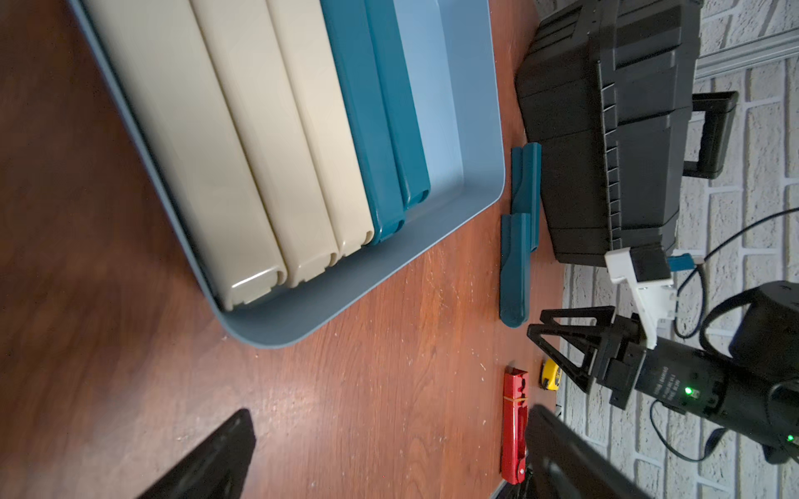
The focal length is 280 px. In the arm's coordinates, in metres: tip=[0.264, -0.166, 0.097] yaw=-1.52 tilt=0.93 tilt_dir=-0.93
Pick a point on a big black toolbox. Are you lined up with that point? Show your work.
Big black toolbox: at (606, 71)
Going straight down, the gripper lands at: (278, 351)
Gap right in the picture ≈ 0.339 m
Gap up in the picture ≈ 0.248 m
Picture right, in the arm's axes = (cos(yaw), sin(yaw)) = (cos(-1.52), sin(-1.52)) = (0.051, -0.999)
Picture up, in the arm's axes = (-sin(yaw), cos(yaw)) = (0.999, 0.051)
Move = gap right × picture right + gap up × picture up = 0.339 × (0.051, -0.999) + 0.248 × (0.999, 0.051) = (0.265, -0.326) m
Target = tip + move = (0.264, -0.166) + (0.265, -0.326) = (0.529, -0.492) m
Distance to move = √(0.265² + (-0.326)²) = 0.420 m
Lined up (within 0.02 m)? 0.420 ≥ 0.02, so no
